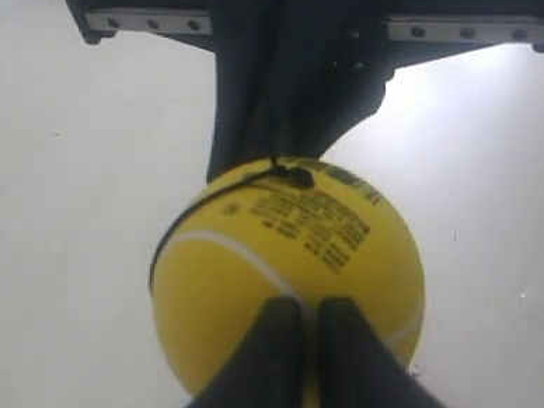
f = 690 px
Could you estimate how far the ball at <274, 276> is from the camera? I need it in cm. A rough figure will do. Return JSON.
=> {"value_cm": 12}
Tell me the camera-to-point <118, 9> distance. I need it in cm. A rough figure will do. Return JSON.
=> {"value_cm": 23}
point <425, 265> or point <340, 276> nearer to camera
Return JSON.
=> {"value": "point <340, 276>"}
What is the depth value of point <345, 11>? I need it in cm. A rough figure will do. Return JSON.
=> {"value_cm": 20}
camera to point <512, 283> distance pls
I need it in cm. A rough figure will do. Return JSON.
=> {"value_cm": 41}
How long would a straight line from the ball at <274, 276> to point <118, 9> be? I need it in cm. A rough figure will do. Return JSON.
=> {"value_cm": 15}
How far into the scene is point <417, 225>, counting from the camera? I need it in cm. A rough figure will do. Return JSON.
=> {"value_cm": 46}
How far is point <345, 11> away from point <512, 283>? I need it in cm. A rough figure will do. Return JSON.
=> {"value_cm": 27}
